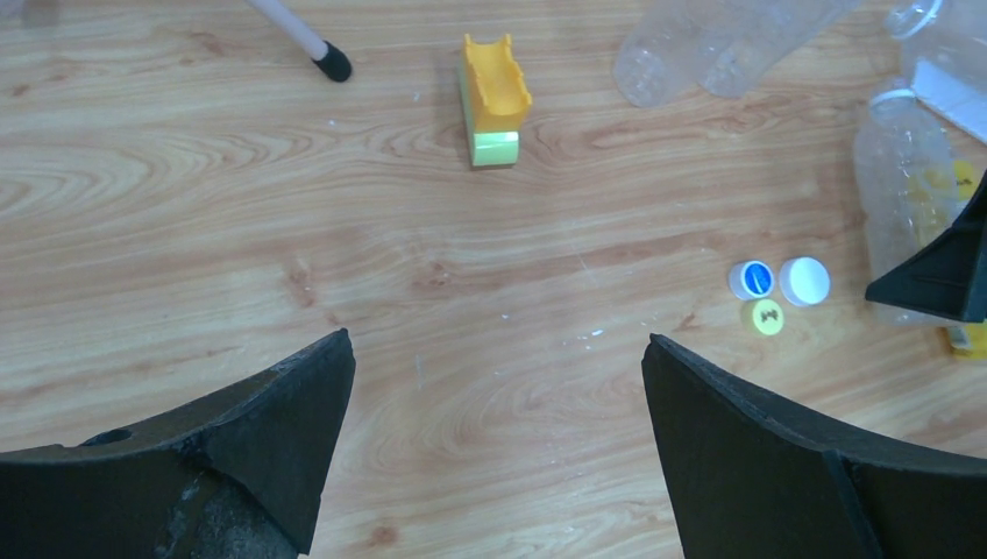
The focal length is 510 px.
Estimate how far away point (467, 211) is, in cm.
36.5
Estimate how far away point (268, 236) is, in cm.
33.2
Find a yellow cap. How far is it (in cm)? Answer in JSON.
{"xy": [762, 311], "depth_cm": 39.3}
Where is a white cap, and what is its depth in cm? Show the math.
Pixel: (803, 278)
Opposite edges: (805, 256), (805, 305)
Apparent span = 305 - 256 = 49 px
True span ≈ 4.0 cm
Depth = focal length · true span / apparent span = 510 · 4.0 / 49 = 41.6 cm
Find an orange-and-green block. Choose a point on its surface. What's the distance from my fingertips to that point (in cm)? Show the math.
Where the fingertips would meet: at (497, 343), depth ≈ 14.9 cm
Orange-and-green block: at (491, 76), depth ≈ 33.7 cm
Forward = object depth - fingertip depth = 33.7 - 14.9 = 18.8 cm
Right of the fingertips ≈ -0.6 cm
Down from the fingertips ≈ -15.7 cm
Total distance = √(forward² + right² + down²) = √(18.8² + (-0.6)² + (-15.7)²) = 24.5 cm
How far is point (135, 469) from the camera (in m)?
0.059
